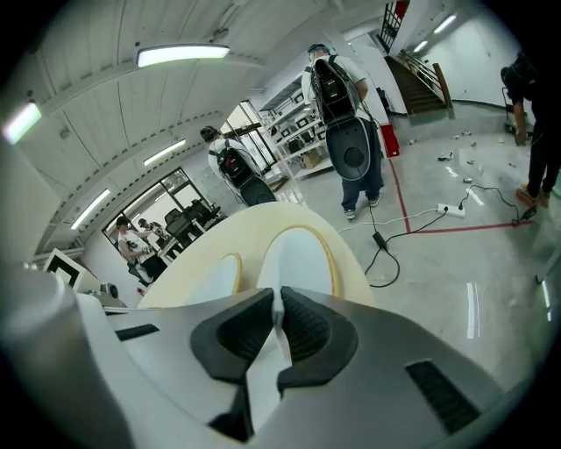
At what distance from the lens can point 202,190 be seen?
436.4 cm

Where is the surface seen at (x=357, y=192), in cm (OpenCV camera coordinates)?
(81.3, -30.2, 121.0)

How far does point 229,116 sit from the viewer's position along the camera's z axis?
345.4 centimetres

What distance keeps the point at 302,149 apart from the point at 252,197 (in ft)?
6.28

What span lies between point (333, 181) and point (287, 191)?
1186mm

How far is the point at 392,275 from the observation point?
0.68 m

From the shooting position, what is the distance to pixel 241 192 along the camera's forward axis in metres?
1.44

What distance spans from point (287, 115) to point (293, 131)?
365 mm

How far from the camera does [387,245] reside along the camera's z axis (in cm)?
85.8

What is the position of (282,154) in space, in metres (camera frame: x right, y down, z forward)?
(0.146, -1.677, 3.092)

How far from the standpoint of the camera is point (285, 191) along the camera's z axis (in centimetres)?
318.0

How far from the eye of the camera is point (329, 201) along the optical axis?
184.4 cm

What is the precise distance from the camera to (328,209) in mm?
1722

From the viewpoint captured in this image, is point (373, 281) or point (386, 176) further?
point (386, 176)

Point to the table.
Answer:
(210, 237)

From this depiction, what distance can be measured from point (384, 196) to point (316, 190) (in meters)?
1.20

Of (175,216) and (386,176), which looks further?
(175,216)
